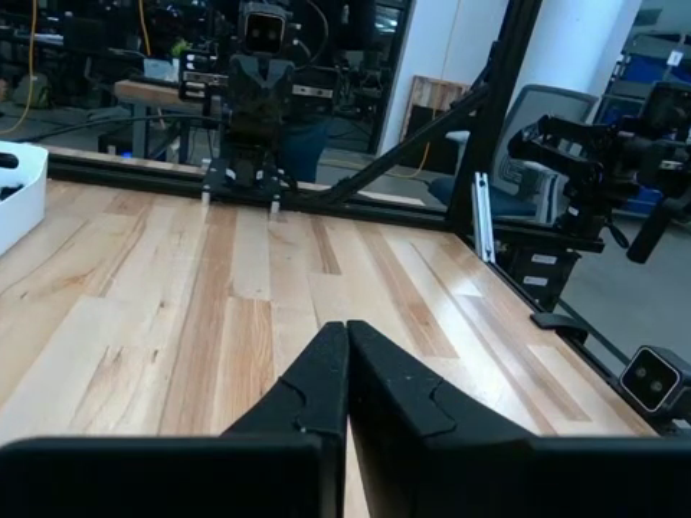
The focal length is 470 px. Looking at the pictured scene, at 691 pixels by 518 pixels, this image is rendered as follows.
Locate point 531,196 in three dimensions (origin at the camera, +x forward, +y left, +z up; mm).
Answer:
(2467, -949, 320)

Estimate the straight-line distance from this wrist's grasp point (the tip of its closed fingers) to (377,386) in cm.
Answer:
3.4

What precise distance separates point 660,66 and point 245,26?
506.0cm

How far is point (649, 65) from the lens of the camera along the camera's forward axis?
4.415 metres

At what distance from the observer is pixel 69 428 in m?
0.275

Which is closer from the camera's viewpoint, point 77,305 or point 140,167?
point 77,305

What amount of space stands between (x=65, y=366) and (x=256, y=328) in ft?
0.521

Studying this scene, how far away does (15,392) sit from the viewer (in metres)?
0.290

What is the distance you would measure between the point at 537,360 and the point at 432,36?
4610mm

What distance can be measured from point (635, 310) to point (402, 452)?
3.340 meters

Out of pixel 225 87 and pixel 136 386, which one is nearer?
pixel 136 386

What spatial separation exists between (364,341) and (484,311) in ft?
1.607

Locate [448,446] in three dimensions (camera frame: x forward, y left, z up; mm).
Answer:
(55, -12, -22)

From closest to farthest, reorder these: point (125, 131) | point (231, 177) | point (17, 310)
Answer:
point (17, 310) → point (231, 177) → point (125, 131)

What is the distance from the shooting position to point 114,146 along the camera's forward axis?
2.399 meters

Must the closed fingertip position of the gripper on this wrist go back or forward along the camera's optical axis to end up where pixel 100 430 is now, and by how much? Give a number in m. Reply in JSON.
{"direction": "forward", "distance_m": 0.169}

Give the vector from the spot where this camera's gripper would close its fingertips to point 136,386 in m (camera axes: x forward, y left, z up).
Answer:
(0.211, 0.151, -0.071)

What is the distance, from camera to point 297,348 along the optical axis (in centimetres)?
40.8

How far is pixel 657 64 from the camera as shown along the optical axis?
4.389 metres

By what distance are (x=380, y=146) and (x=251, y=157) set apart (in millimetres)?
4461

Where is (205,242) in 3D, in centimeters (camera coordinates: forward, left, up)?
(56.8, 17.5, 2.1)

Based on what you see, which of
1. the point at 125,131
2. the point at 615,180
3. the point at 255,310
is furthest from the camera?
the point at 125,131

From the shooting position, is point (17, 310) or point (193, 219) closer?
point (17, 310)

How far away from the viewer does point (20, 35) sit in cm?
346.1

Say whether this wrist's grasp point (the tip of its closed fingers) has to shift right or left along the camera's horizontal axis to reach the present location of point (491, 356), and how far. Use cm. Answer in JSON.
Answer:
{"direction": "right", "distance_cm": 14.0}

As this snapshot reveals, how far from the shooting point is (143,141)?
1.981 m

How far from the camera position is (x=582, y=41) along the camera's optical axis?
12.743 ft
